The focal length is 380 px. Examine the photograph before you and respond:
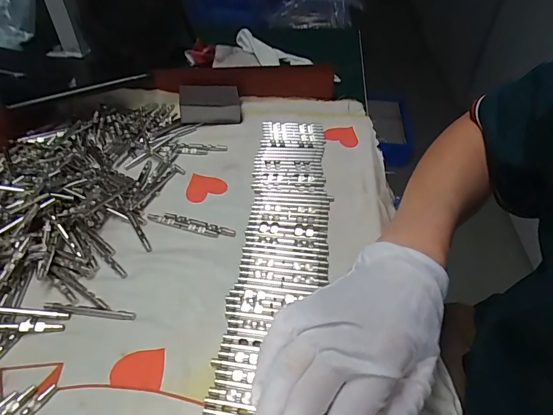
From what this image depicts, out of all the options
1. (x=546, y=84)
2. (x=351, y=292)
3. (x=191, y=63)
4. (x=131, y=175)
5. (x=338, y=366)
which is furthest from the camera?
(x=191, y=63)

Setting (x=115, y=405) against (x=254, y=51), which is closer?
(x=115, y=405)

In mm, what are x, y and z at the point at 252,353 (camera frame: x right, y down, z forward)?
(-16, 95, 250)

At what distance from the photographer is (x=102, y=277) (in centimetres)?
30.0

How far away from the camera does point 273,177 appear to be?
373 mm

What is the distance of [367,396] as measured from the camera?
0.190m

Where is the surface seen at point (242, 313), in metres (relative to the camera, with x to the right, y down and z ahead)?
(-0.024, 0.075, 0.272)

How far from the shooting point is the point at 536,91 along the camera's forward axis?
0.871ft

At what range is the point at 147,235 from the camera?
328 millimetres

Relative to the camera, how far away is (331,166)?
1.275 ft

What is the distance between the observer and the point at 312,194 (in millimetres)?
354

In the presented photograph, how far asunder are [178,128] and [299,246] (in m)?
0.215

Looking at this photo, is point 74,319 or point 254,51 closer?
point 74,319

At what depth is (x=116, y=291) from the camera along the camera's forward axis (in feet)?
0.946

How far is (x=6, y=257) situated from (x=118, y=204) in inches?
3.63

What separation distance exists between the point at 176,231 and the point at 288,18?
3.560ft

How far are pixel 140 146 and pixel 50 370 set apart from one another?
23.1 cm

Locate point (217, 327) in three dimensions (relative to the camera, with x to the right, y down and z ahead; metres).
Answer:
(-0.041, 0.083, 0.266)

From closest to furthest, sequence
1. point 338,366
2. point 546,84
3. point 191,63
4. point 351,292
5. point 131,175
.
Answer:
1. point 338,366
2. point 351,292
3. point 546,84
4. point 131,175
5. point 191,63

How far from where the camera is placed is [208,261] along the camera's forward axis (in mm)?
307

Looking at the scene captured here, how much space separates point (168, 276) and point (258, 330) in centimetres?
8.6

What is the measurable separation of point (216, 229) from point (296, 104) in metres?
0.215

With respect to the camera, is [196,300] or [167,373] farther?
[196,300]
